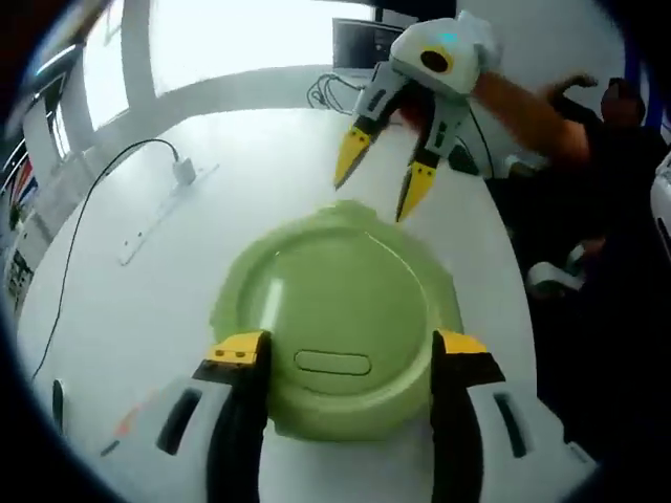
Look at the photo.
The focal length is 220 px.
Operator: Note to self: check how much farther the round pale-green plastic container lid near 338,304 is from the camera than the surface at 284,413. Roughly is fine. Say it as you would aloud.
Robot: five centimetres
Operator: From where this photo was taken, how far away is the surface at 426,298? Roughly is fine. Say it as you would aloud.
Robot: fourteen centimetres
Operator: please estimate depth for the surface at 268,256
Roughly is fine. Say it as you would aloud.
Robot: sixteen centimetres
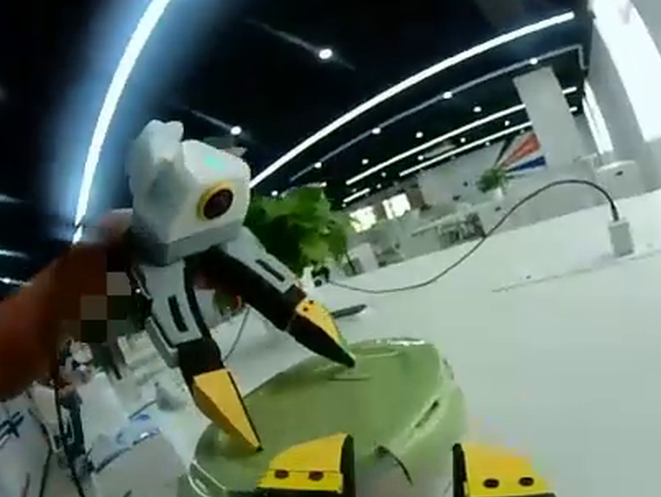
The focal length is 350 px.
Operator: Note to self: check how much farther the potted plant near 305,222 is from the camera than the container near 369,392. Roughly is fine. Say it as you would aloud.
Robot: fifty centimetres
Operator: From where this photo was taken, how far away is the surface at 445,455? Roughly is fine. Say it as you would aloud.
Robot: thirteen centimetres
Operator: please estimate depth for the surface at 653,438
Roughly is fine. Say it as you would aloud.
Robot: ten centimetres
